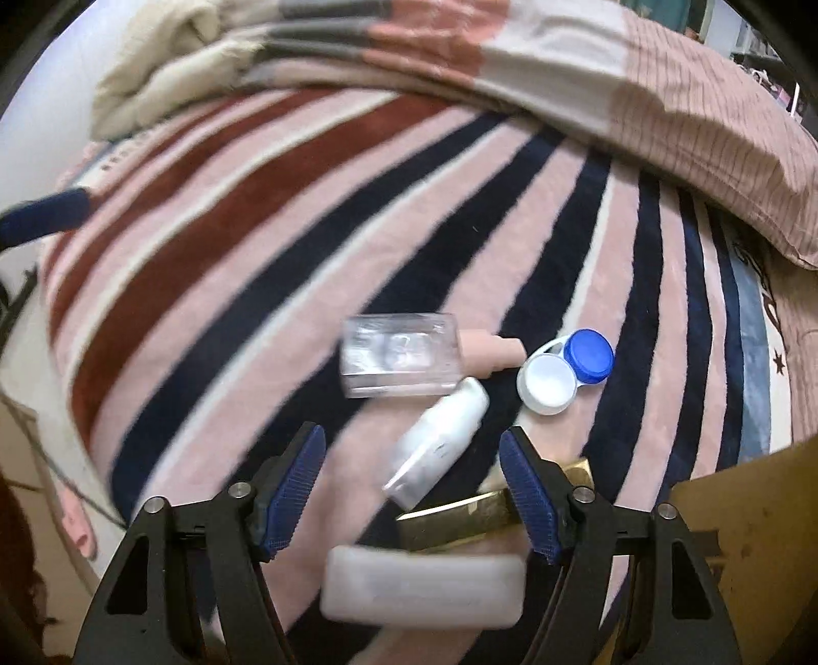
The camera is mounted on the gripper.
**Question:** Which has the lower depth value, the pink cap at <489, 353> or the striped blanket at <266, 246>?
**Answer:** The pink cap.

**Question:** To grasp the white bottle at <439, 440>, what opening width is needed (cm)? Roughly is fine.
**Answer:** Approx. 2 cm.

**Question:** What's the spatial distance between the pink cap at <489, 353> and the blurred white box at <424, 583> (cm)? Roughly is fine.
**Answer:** Approx. 11 cm.

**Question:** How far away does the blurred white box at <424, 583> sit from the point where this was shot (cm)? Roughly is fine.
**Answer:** Approx. 10 cm.

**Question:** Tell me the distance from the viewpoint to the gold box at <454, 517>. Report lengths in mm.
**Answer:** Approx. 115 mm.

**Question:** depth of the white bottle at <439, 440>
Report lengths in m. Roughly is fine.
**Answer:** Approx. 0.12 m.

